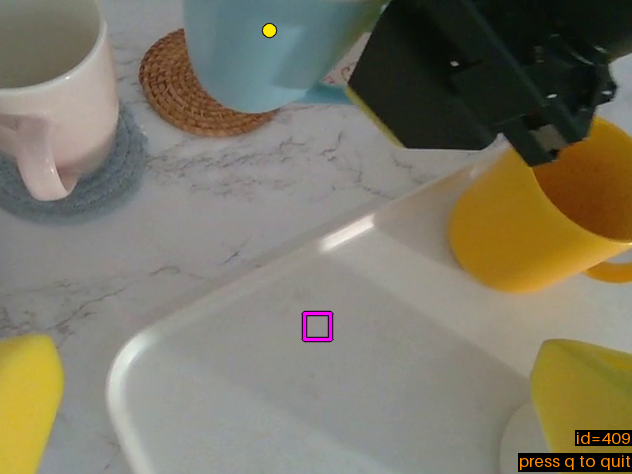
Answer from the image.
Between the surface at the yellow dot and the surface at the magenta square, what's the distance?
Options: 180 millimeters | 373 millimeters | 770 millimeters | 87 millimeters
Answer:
180 millimeters
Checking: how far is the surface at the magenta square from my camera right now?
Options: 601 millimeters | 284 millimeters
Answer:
284 millimeters
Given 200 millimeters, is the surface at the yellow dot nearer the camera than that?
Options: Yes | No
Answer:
Yes
